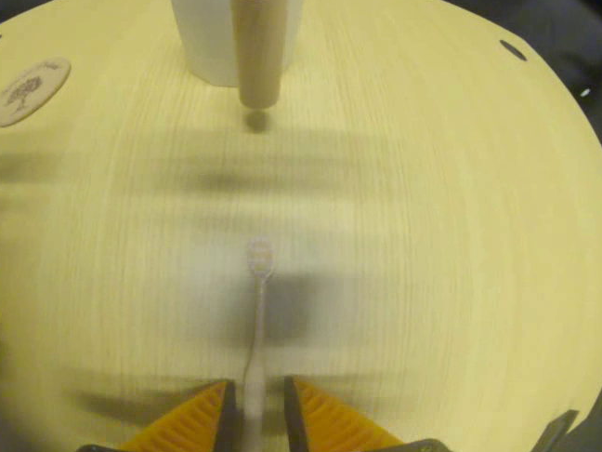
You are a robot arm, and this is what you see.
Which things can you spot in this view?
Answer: Toothbrush, orange gripper fingers, whitish container, tan cylindrical object, tan disc with a tree design, table.
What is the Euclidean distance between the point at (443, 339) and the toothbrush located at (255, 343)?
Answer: About 113 mm, straight-line.
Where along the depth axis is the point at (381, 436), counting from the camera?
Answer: The depth is 80 mm.
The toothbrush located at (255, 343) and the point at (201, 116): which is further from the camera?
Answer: That's the point at (201, 116).
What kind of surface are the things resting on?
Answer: They are on a rounded, pale yellowish table with a wood-grain look.
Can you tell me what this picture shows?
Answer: A gripper with ribbed orange fingers is over a pale wood-grain tabletop with a toothbrush between its fingers, while a tan cylindrical object, a whitish container and a tan disc with a dark tree design are near the top.
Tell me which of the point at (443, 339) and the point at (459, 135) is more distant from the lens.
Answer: Probably the point at (459, 135).
